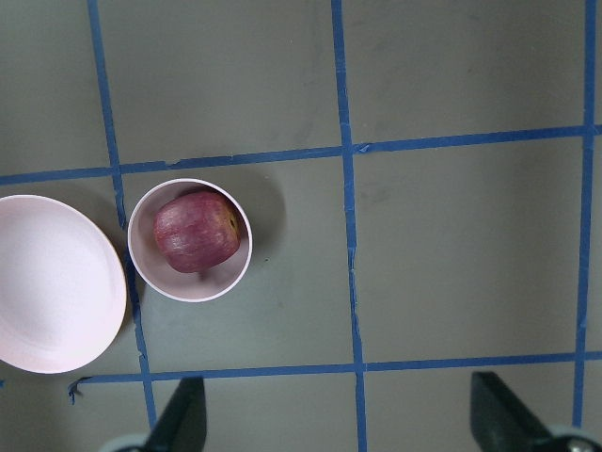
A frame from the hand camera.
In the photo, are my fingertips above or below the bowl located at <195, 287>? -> below
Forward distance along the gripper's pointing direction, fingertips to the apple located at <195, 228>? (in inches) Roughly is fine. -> 9 in
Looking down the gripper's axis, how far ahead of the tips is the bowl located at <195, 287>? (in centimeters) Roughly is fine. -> 28 cm
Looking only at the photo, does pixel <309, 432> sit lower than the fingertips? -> yes
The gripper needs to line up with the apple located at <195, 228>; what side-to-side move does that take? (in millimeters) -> left: 112 mm
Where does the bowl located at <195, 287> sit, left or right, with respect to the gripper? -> left
